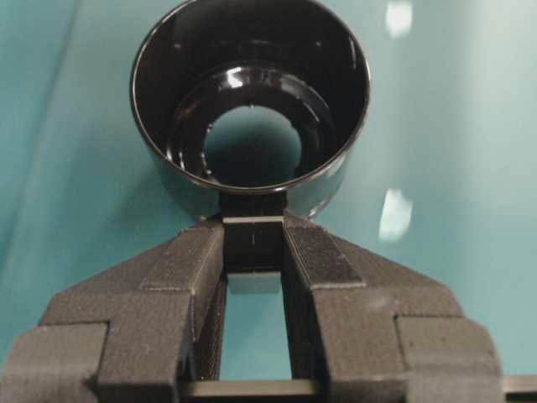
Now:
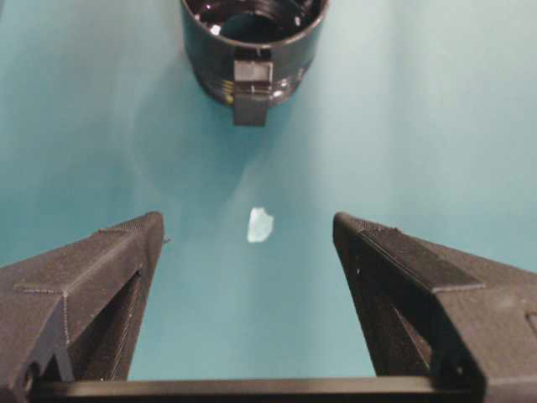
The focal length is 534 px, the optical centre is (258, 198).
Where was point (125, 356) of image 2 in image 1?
on the gripper
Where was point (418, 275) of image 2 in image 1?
on the gripper
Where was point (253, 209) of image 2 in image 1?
[387, 192]
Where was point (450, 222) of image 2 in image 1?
out of view
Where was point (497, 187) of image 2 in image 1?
out of view
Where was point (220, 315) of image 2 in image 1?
hidden
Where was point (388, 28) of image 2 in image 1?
out of view
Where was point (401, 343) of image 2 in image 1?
on the gripper
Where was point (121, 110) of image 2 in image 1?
hidden
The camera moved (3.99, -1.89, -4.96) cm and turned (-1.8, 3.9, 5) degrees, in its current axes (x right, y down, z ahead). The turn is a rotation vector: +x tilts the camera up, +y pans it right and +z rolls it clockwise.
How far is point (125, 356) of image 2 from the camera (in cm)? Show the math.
Same point in image 1: it moves with the camera, so can't triangulate
Depth by eye ≈ 12.8 cm
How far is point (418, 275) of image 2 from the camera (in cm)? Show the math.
Same point in image 1: it moves with the camera, so can't triangulate
Depth by eye ≈ 10.6 cm
